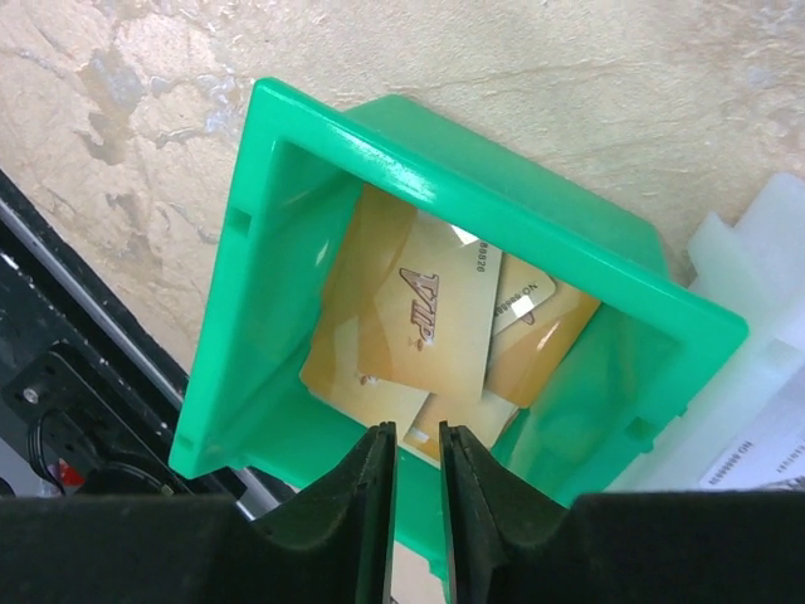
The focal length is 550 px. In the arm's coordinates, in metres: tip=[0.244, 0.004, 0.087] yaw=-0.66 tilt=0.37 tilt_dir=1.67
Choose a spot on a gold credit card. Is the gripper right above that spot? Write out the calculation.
Gold credit card: at (425, 264)
Going straight down, the gripper lands at: (467, 318)
Offset right in the picture ≈ -0.017 m
Offset up in the picture ≈ 0.020 m
Picture right, in the arm's axes = (cos(yaw), sin(yaw)) = (cos(-0.66), sin(-0.66)) = (0.790, -0.613)
Picture up, in the arm's axes = (-sin(yaw), cos(yaw)) = (0.613, 0.790)
Move = offset right × picture right + offset up × picture up = -0.017 × (0.790, -0.613) + 0.020 × (0.613, 0.790) = (-0.001, 0.026) m
Target = tip + move = (0.244, 0.004) + (-0.001, 0.026) = (0.243, 0.030) m
Length of the move = √((-0.001)² + 0.026²) = 0.026 m
Lined up (within 0.02 m)? 0.026 ≥ 0.02, so no
